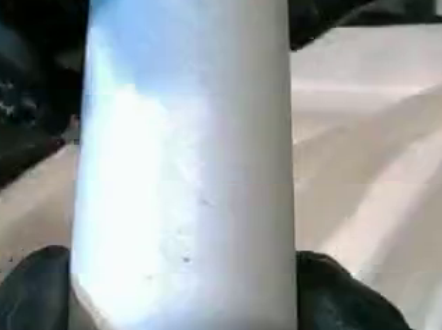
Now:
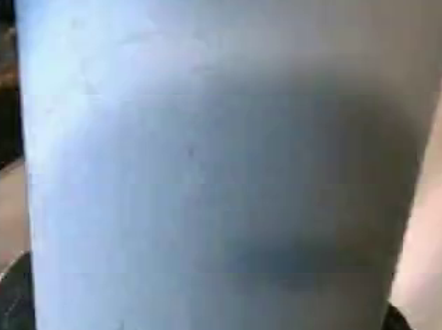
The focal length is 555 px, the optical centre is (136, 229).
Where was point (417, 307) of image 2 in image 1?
out of view
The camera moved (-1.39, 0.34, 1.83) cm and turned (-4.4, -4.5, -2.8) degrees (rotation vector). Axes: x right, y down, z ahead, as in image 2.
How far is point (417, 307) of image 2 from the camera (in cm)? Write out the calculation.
Match in image 1: out of view, so can't triangulate
Depth by eye ≈ 22.6 cm
